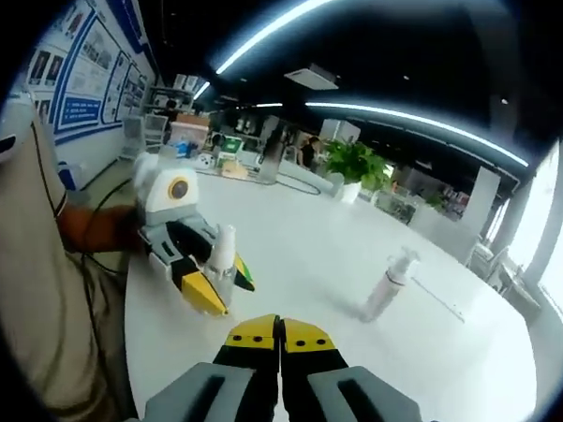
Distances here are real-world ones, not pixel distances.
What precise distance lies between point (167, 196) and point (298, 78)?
4.51 metres

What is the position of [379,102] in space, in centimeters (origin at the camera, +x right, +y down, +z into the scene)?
(203.5, -232.3, 338.4)

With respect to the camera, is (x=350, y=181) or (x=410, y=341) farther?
(x=350, y=181)

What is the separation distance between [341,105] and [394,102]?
1.41 m

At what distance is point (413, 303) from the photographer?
0.31 metres

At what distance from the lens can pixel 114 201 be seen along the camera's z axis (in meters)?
1.57

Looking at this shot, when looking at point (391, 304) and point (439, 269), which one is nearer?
point (391, 304)

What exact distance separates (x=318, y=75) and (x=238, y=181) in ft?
11.83

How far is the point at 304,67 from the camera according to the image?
3150 millimetres

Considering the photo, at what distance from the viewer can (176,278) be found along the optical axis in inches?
6.44

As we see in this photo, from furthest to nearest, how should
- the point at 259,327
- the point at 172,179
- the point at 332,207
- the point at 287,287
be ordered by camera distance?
1. the point at 332,207
2. the point at 287,287
3. the point at 172,179
4. the point at 259,327

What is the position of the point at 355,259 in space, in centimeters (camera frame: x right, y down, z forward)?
(17.2, 11.2, 43.3)

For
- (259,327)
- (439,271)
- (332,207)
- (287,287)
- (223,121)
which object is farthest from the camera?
(223,121)

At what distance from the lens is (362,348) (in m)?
0.20

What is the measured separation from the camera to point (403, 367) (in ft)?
0.54

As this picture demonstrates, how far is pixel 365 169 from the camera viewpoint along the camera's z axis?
84.1 centimetres

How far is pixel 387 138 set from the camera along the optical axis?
472.5 centimetres

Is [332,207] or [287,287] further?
[332,207]

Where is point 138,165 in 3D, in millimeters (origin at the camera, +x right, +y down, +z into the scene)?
(-166, -56, 184)

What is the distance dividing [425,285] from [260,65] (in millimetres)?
4747

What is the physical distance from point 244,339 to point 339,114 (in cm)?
587.8

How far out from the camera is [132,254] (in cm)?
23.0

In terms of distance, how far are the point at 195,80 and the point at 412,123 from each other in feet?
16.97
